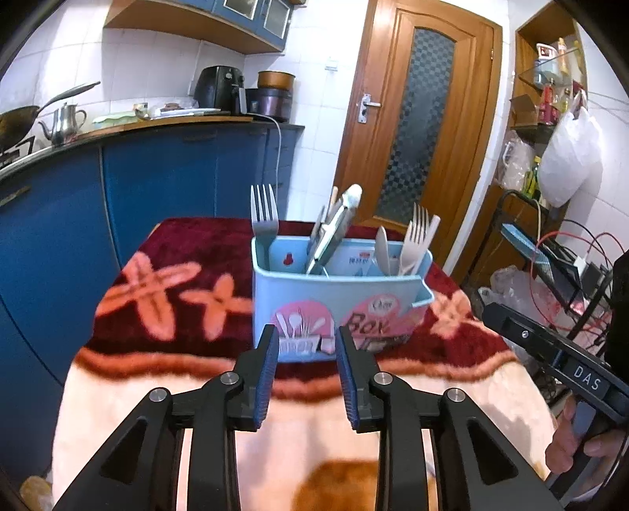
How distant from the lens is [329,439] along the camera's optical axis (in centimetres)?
16.4

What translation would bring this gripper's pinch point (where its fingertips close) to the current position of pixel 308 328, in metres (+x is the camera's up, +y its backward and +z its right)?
(-0.016, -0.073, 0.000)

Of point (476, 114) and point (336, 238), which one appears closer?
point (336, 238)

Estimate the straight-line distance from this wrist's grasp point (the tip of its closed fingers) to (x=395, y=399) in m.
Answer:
0.071

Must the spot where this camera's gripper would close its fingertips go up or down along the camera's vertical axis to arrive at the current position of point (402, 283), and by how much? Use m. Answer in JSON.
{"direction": "up", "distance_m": 0.023}

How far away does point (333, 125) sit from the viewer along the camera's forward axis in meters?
1.283

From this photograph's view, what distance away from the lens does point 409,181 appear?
126.6cm

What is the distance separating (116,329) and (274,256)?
8.00 inches

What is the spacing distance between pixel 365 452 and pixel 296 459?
0.057m

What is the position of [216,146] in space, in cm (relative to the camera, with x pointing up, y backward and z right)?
(44.7, -75.8, -33.9)

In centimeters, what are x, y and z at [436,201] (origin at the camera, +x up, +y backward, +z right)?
(40.7, -126.9, 76.3)

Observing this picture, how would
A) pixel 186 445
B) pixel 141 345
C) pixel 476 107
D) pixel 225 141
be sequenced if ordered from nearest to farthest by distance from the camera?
pixel 186 445, pixel 141 345, pixel 225 141, pixel 476 107

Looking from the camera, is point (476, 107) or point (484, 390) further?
point (476, 107)

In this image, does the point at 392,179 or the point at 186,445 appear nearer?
the point at 186,445

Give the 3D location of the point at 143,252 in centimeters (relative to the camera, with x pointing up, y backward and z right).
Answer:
(2.7, -32.2, -26.3)

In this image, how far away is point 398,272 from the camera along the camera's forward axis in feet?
0.867

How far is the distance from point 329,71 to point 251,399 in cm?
161.5

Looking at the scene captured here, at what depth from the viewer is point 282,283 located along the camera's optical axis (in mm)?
174

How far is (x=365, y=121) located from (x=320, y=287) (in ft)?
4.267

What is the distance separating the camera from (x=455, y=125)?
3.308 ft

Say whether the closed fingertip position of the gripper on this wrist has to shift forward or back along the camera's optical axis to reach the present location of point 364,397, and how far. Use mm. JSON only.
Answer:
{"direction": "back", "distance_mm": 61}

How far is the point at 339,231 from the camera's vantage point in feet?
0.713

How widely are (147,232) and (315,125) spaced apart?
117.5 cm

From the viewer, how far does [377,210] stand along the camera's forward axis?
140.6 centimetres

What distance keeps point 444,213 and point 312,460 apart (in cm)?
148.6

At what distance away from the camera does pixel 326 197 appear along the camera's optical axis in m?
1.539

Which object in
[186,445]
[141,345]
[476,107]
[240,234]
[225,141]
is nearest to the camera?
[186,445]
